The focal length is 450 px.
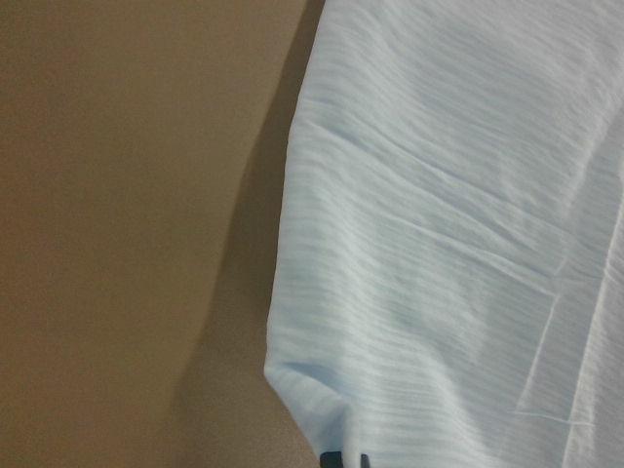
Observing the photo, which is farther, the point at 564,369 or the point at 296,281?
the point at 564,369

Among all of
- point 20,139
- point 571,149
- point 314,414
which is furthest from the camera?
point 571,149

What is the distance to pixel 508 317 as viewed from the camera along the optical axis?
22.8 centimetres

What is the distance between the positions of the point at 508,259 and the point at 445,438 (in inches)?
3.65

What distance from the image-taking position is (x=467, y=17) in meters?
0.219

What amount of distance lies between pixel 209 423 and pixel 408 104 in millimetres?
171

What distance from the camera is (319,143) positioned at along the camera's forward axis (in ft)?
0.672

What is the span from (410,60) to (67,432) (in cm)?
22.1

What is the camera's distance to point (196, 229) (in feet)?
0.636

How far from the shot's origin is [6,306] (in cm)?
17.9

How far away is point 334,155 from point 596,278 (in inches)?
6.15

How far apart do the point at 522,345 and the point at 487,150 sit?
0.329 feet

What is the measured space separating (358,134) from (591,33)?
13.9 centimetres

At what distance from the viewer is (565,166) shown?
234 millimetres

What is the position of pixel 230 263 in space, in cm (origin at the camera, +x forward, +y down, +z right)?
(19.7, 1.2, -3.6)

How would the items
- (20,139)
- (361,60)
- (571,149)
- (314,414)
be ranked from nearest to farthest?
1. (314,414)
2. (20,139)
3. (361,60)
4. (571,149)

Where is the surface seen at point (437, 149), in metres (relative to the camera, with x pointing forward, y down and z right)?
(0.218, -0.042, 0.060)

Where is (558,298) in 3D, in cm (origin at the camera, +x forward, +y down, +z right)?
(23.5, 3.2, 12.8)

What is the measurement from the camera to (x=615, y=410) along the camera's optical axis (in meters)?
0.244

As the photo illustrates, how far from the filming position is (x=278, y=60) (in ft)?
0.653

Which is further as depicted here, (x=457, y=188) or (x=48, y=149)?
(x=457, y=188)

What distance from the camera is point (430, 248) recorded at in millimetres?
218

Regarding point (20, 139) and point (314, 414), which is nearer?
point (314, 414)
